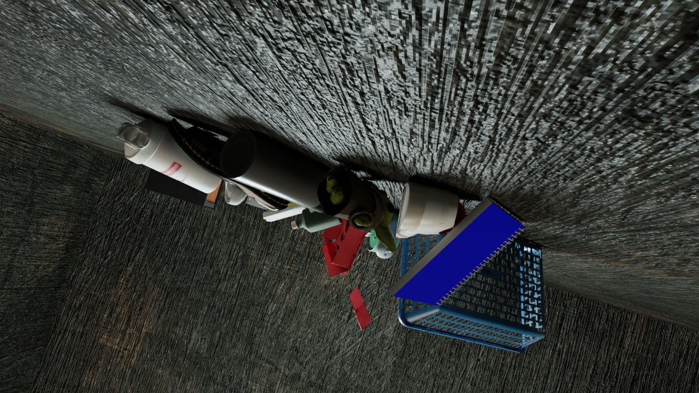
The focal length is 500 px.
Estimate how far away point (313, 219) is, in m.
1.319
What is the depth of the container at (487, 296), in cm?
105.3
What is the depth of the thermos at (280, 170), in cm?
89.5
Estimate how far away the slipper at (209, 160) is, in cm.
93.5
